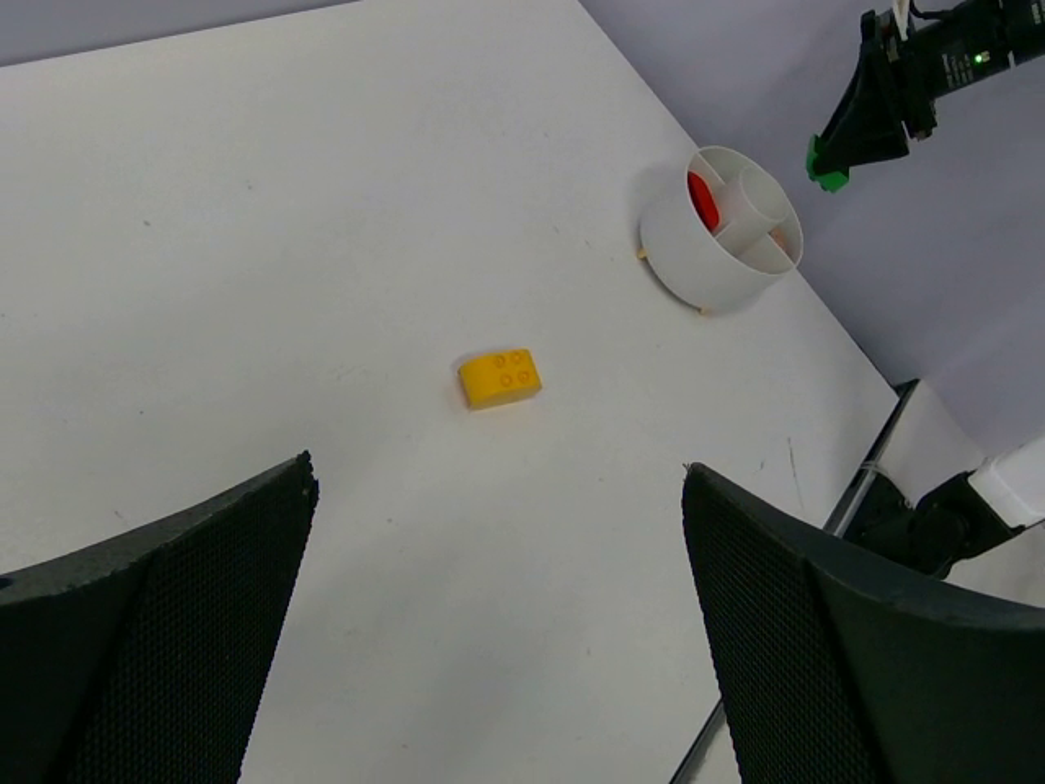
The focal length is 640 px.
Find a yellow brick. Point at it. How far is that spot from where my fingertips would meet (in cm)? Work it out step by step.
Where the fingertips would meet: at (494, 472), depth ≈ 14.9 cm
Yellow brick: at (500, 376), depth ≈ 48.6 cm
Forward = object depth - fingertip depth = 48.6 - 14.9 = 33.7 cm
Right of the fingertips ≈ -0.9 cm
Down from the fingertips ≈ -3.3 cm
Distance = sqrt(forward^2 + right^2 + down^2) = sqrt(33.7^2 + (-0.9)^2 + (-3.3)^2) = 33.9 cm
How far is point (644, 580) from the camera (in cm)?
51.9
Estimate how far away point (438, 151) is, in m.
0.591
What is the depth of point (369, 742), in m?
0.388
